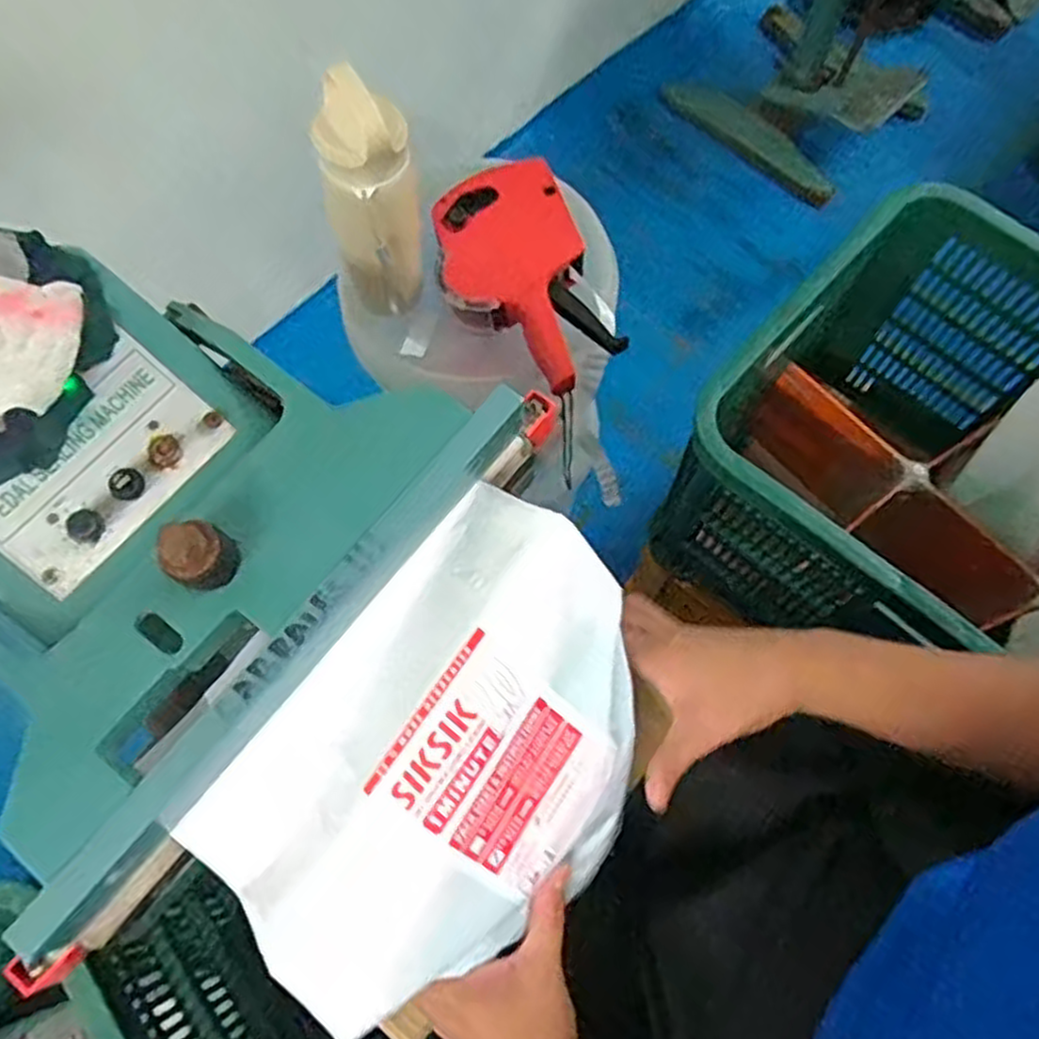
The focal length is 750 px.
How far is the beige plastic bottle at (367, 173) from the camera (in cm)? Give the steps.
Opposite edges: (343, 62), (395, 314)
Actual size ≈ 20.2 cm
Size in the image = sqrt((395 - 343)^2 + (314 - 62)^2) = 257 px
Distance = focal length * actual size / size in the image = 750 * 20.2 / 257 = 58.9 cm
